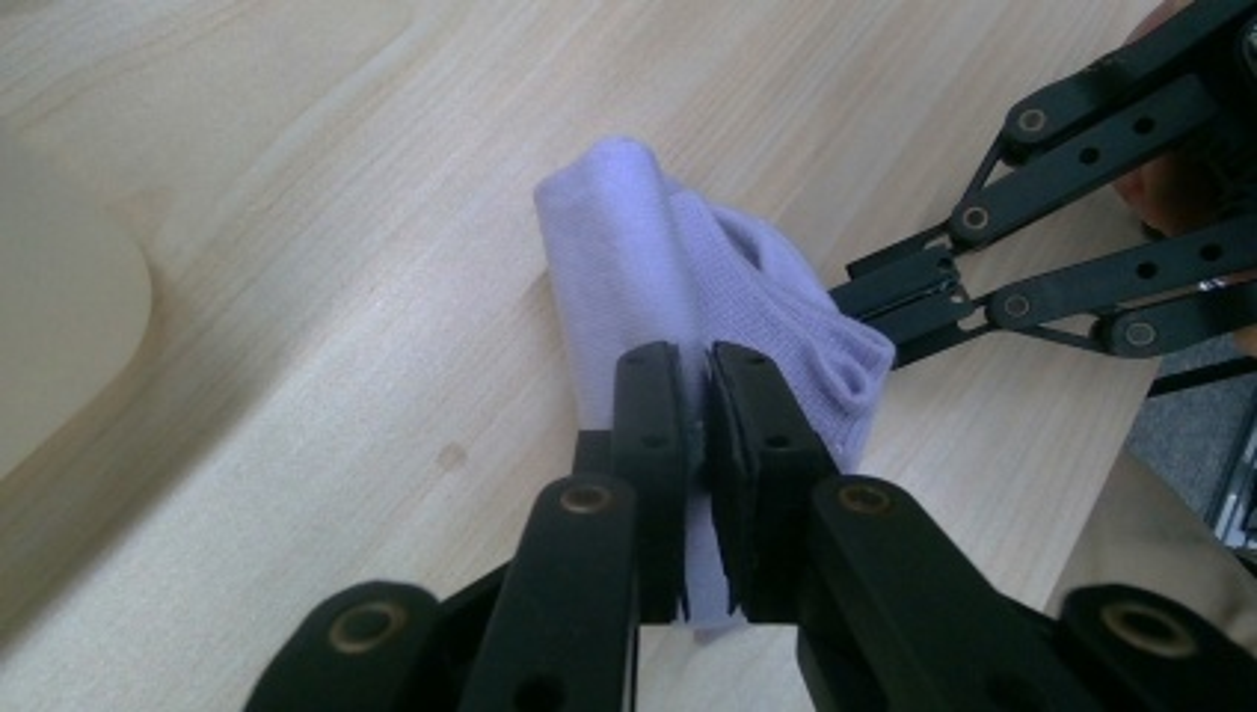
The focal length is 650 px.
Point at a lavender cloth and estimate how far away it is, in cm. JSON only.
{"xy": [674, 271], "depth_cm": 10.3}
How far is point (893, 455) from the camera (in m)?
0.174
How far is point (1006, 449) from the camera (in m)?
0.183
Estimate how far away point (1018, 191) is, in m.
0.136
